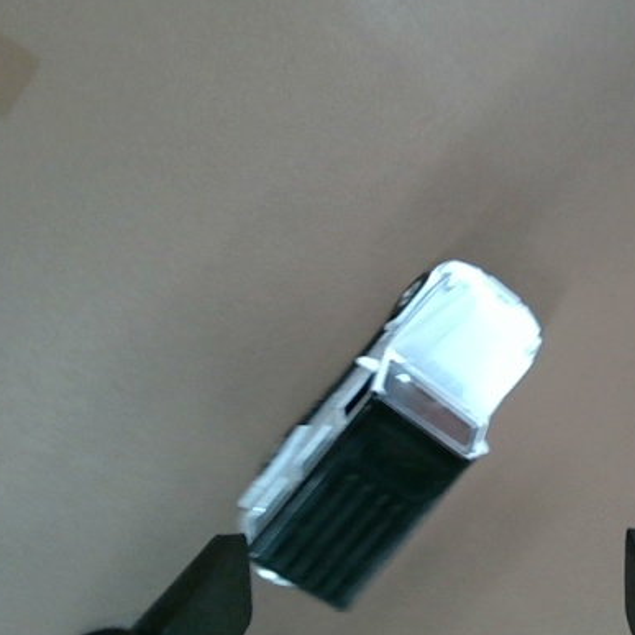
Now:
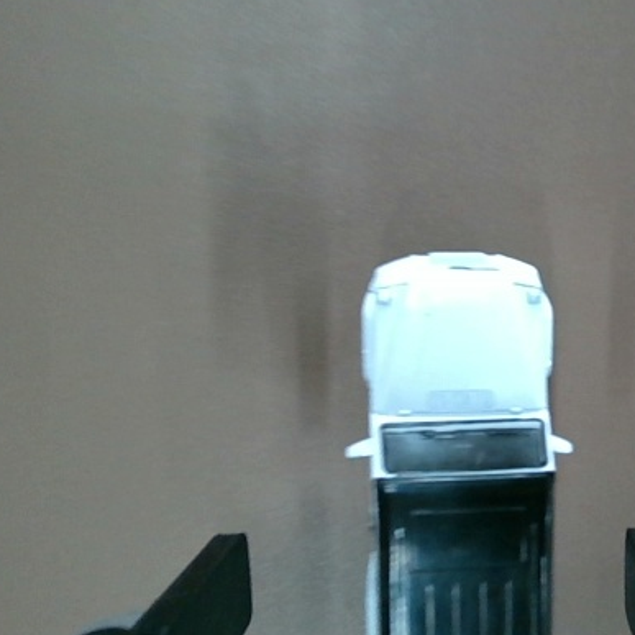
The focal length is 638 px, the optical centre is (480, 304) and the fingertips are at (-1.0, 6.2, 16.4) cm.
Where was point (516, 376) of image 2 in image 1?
[482, 387]
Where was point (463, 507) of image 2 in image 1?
[411, 438]
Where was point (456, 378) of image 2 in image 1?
[451, 364]
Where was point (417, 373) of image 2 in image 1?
[434, 344]
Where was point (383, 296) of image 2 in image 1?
[450, 282]
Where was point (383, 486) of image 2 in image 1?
[378, 397]
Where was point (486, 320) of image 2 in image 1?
[494, 340]
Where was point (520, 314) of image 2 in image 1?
[514, 350]
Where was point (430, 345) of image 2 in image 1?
[454, 330]
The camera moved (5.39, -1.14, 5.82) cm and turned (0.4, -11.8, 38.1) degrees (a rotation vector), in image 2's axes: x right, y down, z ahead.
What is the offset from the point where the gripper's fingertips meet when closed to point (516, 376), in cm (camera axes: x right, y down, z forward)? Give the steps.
Match in image 1: (482, 387)
Lens distortion: small
Without the rotation = (482, 387) rotated by (-0.4, 11.8, -38.1) degrees = (660, 331)
Disparity in x = 660 - 516 = 144 px
Pixels from centre = 660 - 480 = 180 px
Depth = (focal length × move right - pixels from centre × move ahead) / disparity = (638 × 5.39 - 180 × 5.82) / 144 = (3438.82 - 1047.6) / 144 = 2391.22 / 144 = 16.6 cm
Right of the camera = (x - centre x) × depth / focal length = (516 - 480) × 16.6 / 638 = 0.9 cm
Down from the camera = (y - centre y) × depth / focal length = (376 - 304) × 16.6 / 638 = 1.9 cm
Offset = (right, down, depth) - fingertips = (0.9, 1.9, 16.6) - (-1.0, 6.2, 16.4) = (1.9, -4.3, 0.2) cm
Would the fingertips close on that exact spot? no
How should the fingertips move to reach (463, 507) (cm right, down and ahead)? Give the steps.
Match in image 1: (411, 438)
Lens distortion: small
Without the rotation = (411, 438) rotated by (-0.4, 11.8, -38.1) degrees = (634, 416)
Disparity in x = 634 - 463 = 171 px
Pixels from centre = 634 - 480 = 154 px
Depth = (focal length × move right - pixels from centre × move ahead) / disparity = (638 × 5.39 - 154 × 5.82) / 171 = (3438.82 - 896.28) / 171 = 2542.54 / 171 = 14.9 cm
Right of the camera = (x - centre x) × depth / focal length = (463 - 480) × 14.9 / 638 = -0.4 cm
Down from the camera = (y - centre y) × depth / focal length = (507 - 304) × 14.9 / 638 = 4.7 cm
Offset = (right, down, depth) - fingertips = (-0.4, 4.7, 14.9) - (-1.0, 6.2, 16.4) = (0.6, -1.5, -1.5) cm
Would the fingertips close on that exact spot? maybe
